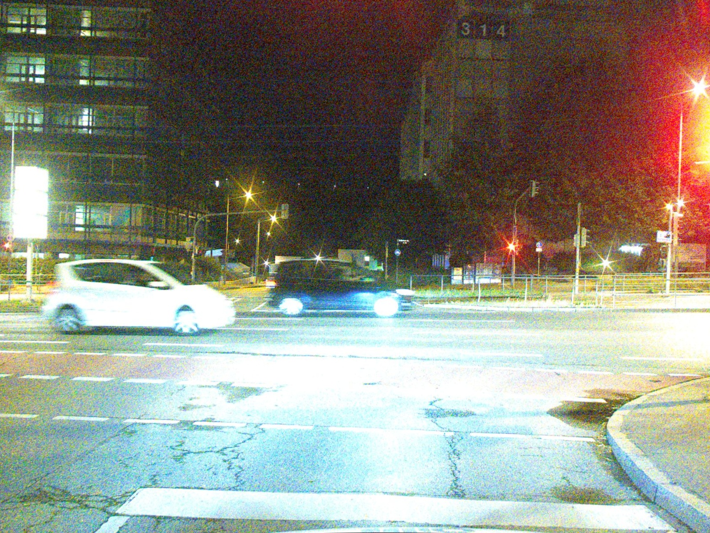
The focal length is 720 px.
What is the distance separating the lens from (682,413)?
25.4 feet

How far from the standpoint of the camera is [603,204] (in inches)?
2038

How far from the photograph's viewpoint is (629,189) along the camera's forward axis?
5128cm

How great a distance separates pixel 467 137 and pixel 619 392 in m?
55.6

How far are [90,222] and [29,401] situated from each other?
5500 centimetres

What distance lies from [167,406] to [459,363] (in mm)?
5407

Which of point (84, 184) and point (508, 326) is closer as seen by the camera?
point (508, 326)

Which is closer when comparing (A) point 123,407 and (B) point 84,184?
(A) point 123,407

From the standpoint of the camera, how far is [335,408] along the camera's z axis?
311 inches

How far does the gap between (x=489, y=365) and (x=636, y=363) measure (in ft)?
9.05

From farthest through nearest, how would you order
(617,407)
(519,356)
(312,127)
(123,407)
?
(312,127) > (519,356) > (617,407) > (123,407)

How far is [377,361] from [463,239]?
45574 millimetres

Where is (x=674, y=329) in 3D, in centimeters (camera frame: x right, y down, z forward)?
(805, 152, 1780)

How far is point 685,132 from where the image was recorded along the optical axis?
4902cm

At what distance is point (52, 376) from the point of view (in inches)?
385

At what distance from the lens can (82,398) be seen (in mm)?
8202

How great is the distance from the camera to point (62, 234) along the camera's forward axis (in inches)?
2357

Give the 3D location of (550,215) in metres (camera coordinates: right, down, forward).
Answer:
(14.73, -3.68, 53.34)

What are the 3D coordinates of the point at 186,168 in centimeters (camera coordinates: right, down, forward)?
(-1692, -938, 7264)

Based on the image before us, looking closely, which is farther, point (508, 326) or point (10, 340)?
point (508, 326)

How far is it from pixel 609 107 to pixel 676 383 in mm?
46854

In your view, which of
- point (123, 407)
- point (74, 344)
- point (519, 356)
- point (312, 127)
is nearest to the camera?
point (123, 407)

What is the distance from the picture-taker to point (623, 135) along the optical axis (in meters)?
51.9
